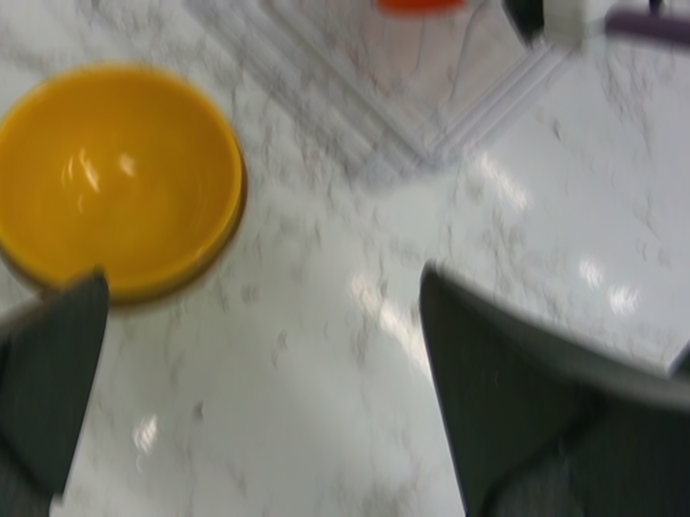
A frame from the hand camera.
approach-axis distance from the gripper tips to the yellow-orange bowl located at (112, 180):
10.5 cm
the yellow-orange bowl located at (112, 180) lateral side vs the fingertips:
left
